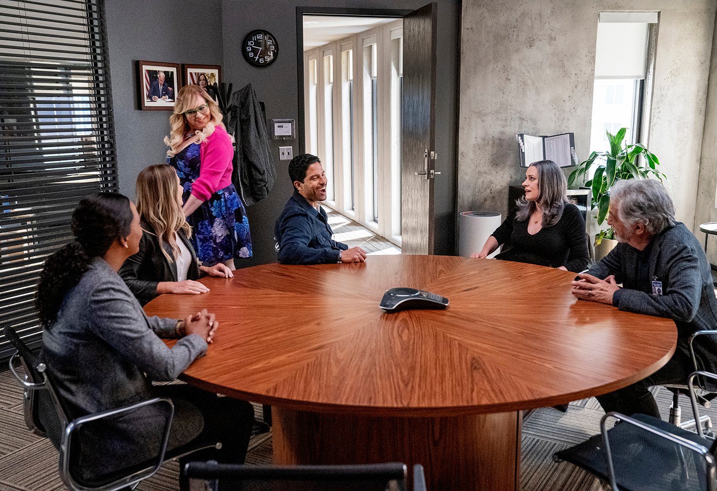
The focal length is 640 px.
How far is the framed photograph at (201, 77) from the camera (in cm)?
527.0
